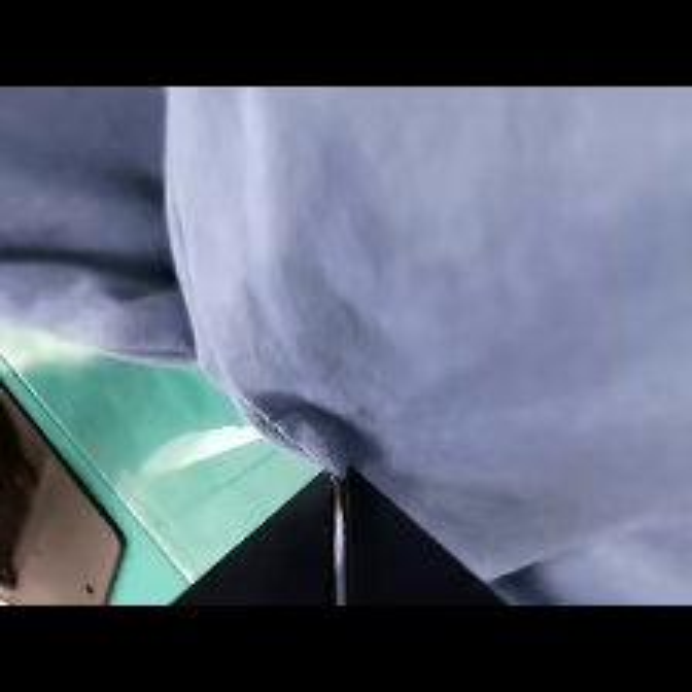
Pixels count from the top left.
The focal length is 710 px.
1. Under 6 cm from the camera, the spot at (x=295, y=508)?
no
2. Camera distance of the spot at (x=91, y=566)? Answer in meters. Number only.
0.439
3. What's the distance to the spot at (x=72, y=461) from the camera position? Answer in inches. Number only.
16.7
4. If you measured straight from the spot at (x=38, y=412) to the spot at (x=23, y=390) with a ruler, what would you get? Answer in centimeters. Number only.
1.9
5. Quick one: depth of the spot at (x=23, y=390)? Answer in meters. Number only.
0.445
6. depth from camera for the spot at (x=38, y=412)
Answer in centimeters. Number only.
43.8
